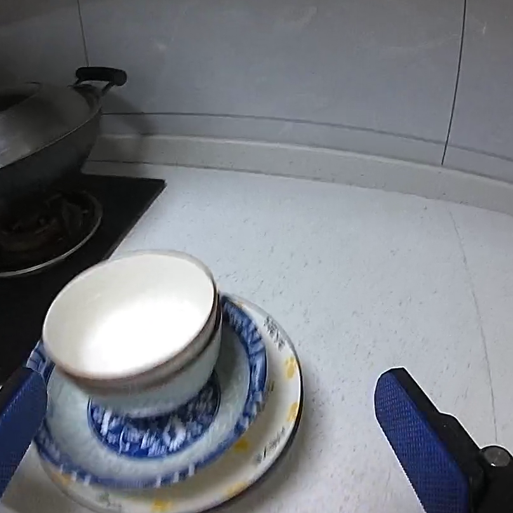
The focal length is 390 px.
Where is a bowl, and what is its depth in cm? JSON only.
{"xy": [134, 318], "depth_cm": 25.7}
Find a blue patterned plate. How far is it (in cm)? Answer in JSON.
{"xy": [82, 441], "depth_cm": 24.1}
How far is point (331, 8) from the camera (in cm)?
42.9
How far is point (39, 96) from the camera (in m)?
0.41
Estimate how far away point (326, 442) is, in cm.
27.2
